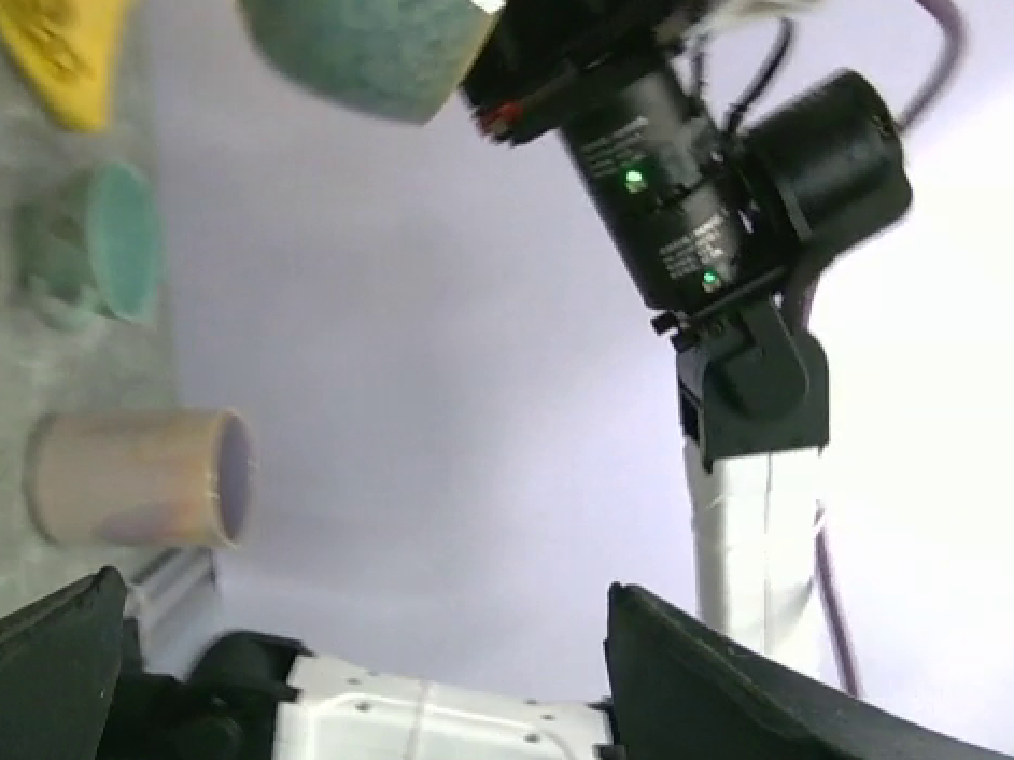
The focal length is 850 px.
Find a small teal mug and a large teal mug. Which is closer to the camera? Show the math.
Small teal mug: pixel (89, 242), depth ≈ 46.2 cm
Large teal mug: pixel (382, 44), depth ≈ 29.7 cm
Comparison: 29.7 < 46.2
Closer to the camera: large teal mug
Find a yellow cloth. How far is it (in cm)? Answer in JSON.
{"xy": [61, 22], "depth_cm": 48.8}
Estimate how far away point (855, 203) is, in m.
0.368
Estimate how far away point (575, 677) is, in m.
0.807
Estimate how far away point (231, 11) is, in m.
0.687
